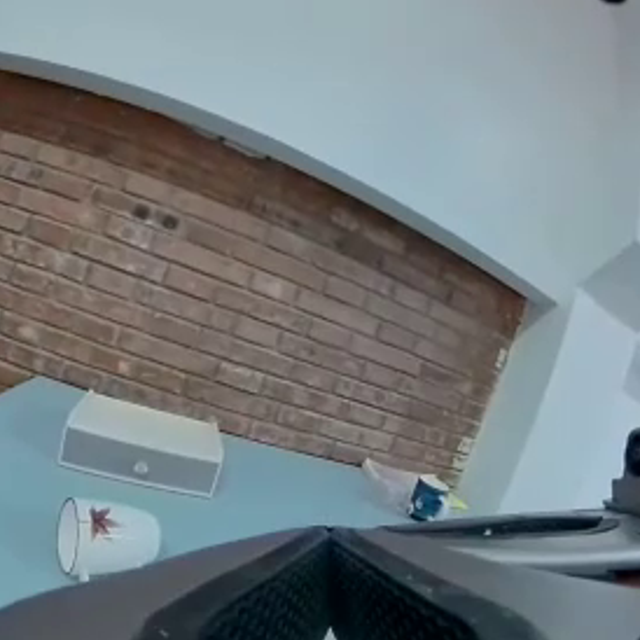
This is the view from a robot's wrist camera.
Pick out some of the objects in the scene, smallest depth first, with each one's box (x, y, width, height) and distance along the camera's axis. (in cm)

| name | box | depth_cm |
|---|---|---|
| white mug | [56, 498, 105, 84] | 27.3 |
| white drawer box | [58, 392, 166, 106] | 45.4 |

